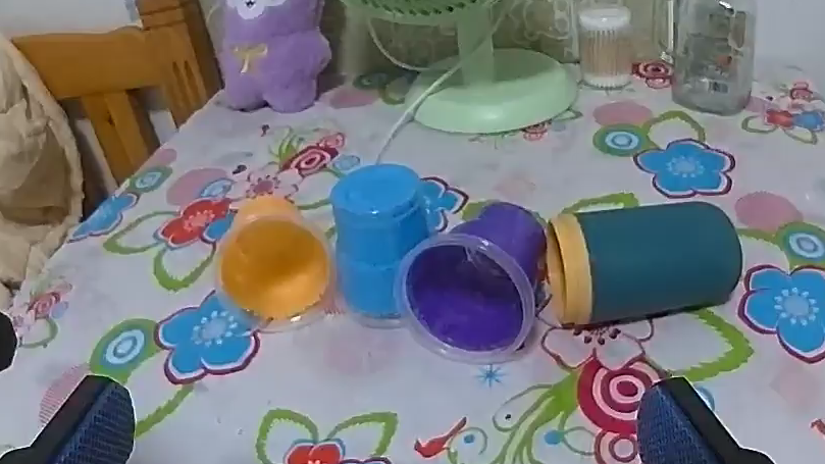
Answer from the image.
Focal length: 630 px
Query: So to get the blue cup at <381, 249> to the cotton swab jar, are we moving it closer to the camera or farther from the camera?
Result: Farther.
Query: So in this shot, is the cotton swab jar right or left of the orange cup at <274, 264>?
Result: Right.
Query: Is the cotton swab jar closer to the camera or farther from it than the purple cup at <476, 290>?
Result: Farther.
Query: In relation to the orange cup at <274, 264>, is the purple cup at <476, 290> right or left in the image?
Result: Right.
